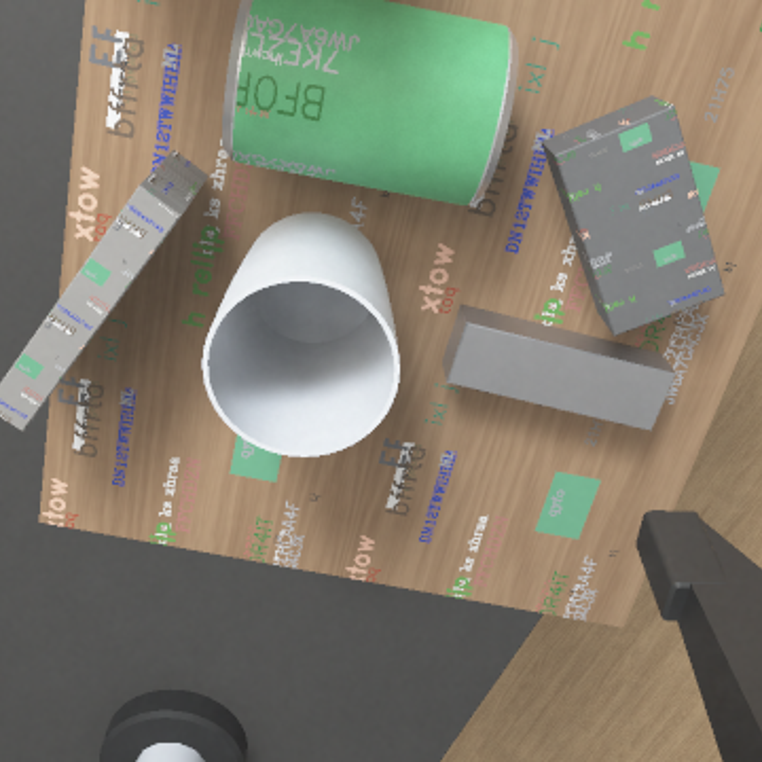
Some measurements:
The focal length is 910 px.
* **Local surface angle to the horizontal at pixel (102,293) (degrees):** 0
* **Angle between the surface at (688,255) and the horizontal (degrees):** 0
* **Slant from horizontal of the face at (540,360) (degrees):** 0
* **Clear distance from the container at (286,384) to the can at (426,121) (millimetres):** 23
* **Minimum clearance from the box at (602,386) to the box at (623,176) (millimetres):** 13
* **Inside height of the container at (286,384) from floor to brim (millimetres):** 108
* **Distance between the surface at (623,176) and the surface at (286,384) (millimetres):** 176
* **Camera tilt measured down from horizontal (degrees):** 65
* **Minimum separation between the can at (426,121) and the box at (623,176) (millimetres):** 30
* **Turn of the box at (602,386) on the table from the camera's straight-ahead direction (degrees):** 72
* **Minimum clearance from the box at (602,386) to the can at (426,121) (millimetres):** 60
